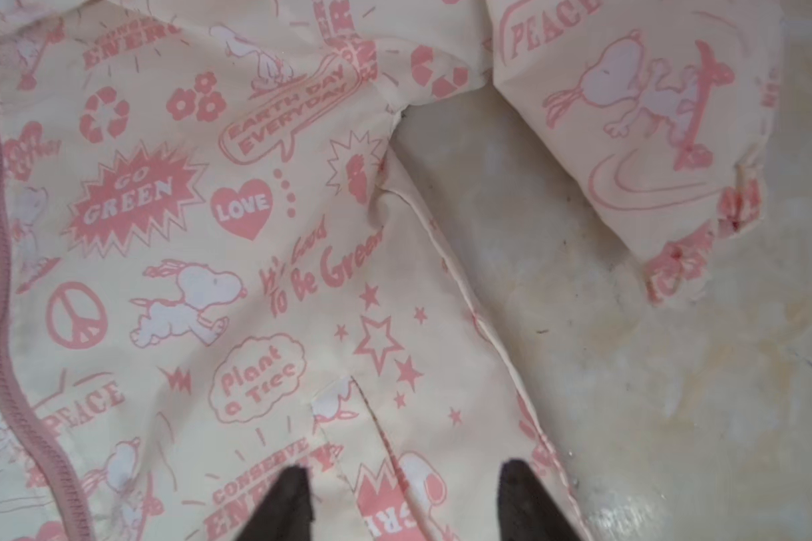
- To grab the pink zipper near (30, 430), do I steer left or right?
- The answer is left.
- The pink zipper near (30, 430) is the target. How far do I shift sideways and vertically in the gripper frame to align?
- Move the gripper 7.3 in left and 3.4 in down.
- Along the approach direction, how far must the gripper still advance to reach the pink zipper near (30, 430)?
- Estimated 3.8 in.
